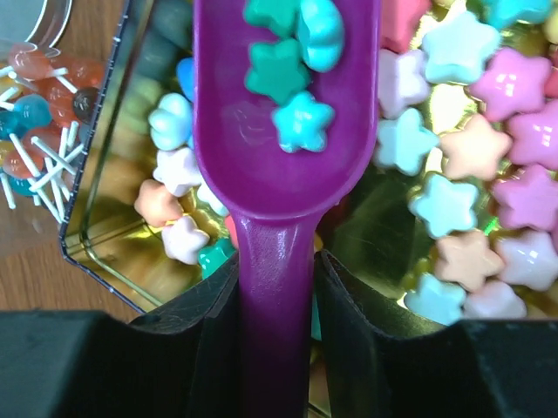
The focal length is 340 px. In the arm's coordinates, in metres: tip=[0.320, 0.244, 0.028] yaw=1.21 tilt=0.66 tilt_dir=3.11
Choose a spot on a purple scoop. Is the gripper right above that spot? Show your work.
Purple scoop: at (275, 192)
Where the gripper would land: (282, 255)
Offset right in the picture ≈ 0.006 m, after correcting for the viewing angle (in raw pixels, the point is left of the landing spot)
Offset up in the picture ≈ 0.035 m
Picture right, in the arm's axes = (cos(yaw), sin(yaw)) = (cos(1.21), sin(1.21)) = (0.353, 0.936)
Picture up, in the arm's axes = (-sin(yaw), cos(yaw)) = (-0.936, 0.353)
Move = offset right × picture right + offset up × picture up = 0.006 × (0.353, 0.936) + 0.035 × (-0.936, 0.353) = (-0.031, 0.018) m
Goal = tip + move = (0.320, 0.244) + (-0.031, 0.018) = (0.289, 0.262) m
Distance to move = √((-0.031)² + 0.018²) = 0.036 m
Lined up (within 0.02 m)? 0.036 ≥ 0.02, so no
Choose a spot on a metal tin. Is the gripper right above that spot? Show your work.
Metal tin: at (41, 25)
Where the gripper would land: (282, 255)
Offset right in the picture ≈ -0.124 m
Offset up in the picture ≈ 0.102 m
Picture right, in the arm's axes = (cos(yaw), sin(yaw)) = (cos(1.21), sin(1.21)) = (0.353, 0.936)
Picture up, in the arm's axes = (-sin(yaw), cos(yaw)) = (-0.936, 0.353)
Move = offset right × picture right + offset up × picture up = -0.124 × (0.353, 0.936) + 0.102 × (-0.936, 0.353) = (-0.139, -0.080) m
Goal = tip + move = (0.320, 0.244) + (-0.139, -0.080) = (0.181, 0.164) m
Distance to move = √((-0.139)² + (-0.080)²) = 0.160 m
Lined up (within 0.02 m)? 0.160 ≥ 0.02, so no
